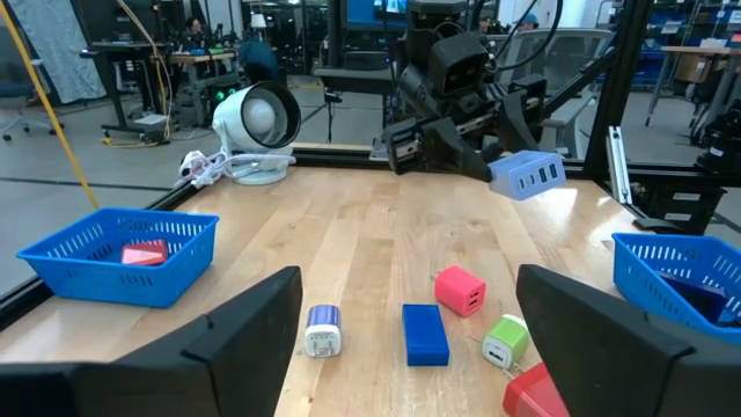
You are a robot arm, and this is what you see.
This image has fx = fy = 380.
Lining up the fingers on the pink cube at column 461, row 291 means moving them 7.4 cm right and 13.9 cm down.
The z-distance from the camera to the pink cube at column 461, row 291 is 36.1 cm.
